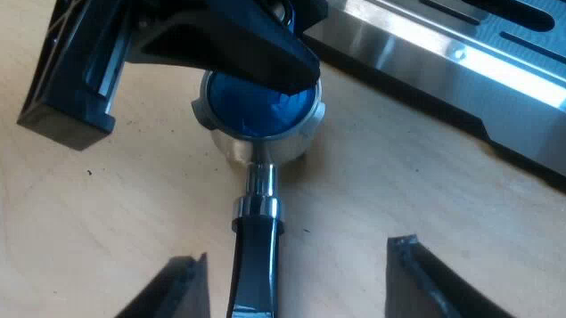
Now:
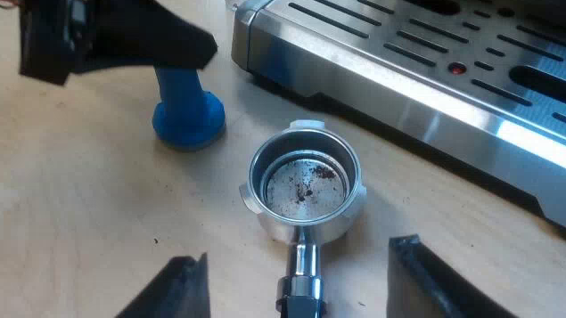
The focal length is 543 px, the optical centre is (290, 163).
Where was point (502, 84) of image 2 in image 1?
[450, 3]
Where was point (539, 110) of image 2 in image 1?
[486, 28]
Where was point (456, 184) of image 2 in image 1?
[403, 110]
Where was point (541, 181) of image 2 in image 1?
[486, 102]
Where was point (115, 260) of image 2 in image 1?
[46, 192]
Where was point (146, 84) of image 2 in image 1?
hidden
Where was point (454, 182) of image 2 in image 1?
[401, 107]
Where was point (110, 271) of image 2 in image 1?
[41, 203]
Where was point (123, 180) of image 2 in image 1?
hidden
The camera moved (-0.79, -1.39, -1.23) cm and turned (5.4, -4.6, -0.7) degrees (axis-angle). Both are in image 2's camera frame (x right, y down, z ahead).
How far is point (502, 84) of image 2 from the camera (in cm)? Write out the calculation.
Match in image 1: (450, 3)
Lens distortion: small
Without the rotation = (450, 3) rotated by (-5.4, 4.6, 0.7) degrees = (496, 56)
Disparity in y = 56 - 84 = -28 px
Pixels from centre = 56 - 163 = -107 px
Depth = (focal length * move down - pixels from centre * move ahead) / disparity = (543 * (-1.39) - (-107) * (-1.23)) / (-28) = (-754.77 - 131.61) / (-28) = -886.38 / (-28) = 31.7 cm
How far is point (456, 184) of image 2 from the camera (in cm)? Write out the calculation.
Match in image 1: (403, 110)
Lens distortion: small
Without the rotation = (403, 110) rotated by (-5.4, 4.6, 0.7) degrees = (449, 162)
Disparity in y = 162 - 184 = -22 px
Pixels from centre = 162 - 163 = -1 px
Depth = (focal length * move down - pixels from centre * move ahead) / disparity = (543 * (-1.39) - (-1) * (-1.23)) / (-22) = (-754.77 - 1.23) / (-22) = -756 / (-22) = 34.4 cm
